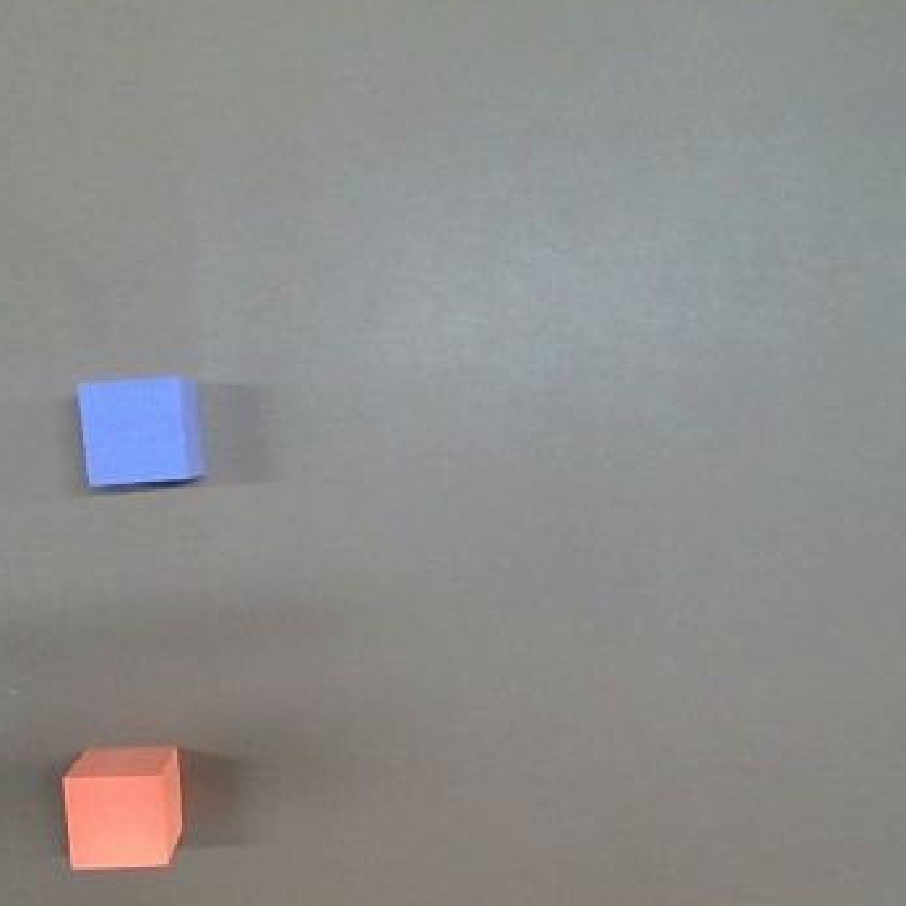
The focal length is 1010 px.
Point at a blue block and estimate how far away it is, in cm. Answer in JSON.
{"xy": [141, 425], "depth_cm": 59.7}
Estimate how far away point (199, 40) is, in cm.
60.7
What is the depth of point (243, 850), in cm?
70.2
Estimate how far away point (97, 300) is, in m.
0.635
